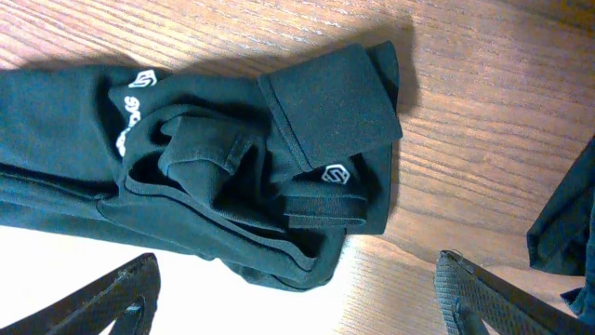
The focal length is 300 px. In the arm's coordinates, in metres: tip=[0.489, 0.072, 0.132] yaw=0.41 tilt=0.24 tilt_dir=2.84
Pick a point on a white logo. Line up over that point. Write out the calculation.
White logo: pixel (336, 175)
Going straight down, the gripper lands at: (328, 171)
Error right in the image ≈ 0.006 m
Error up in the image ≈ -0.002 m
Image right, in the arm's axes = (cos(yaw), sin(yaw)) = (cos(0.41), sin(0.41)) = (0.917, 0.399)
Image up, in the arm's axes = (-sin(yaw), cos(yaw)) = (-0.399, 0.917)
Move = error right × image right + error up × image up = 0.006 × (0.917, 0.399) + (-0.002) × (-0.399, 0.917) = (0.006, 0.001) m
Target = tip + move = (0.489, 0.072) + (0.006, 0.001) = (0.495, 0.073) m
Length of the move = √(0.006² + 0.001²) = 0.006 m
Lined up already (within 0.02 m)? 0.006 < 0.02, so yes
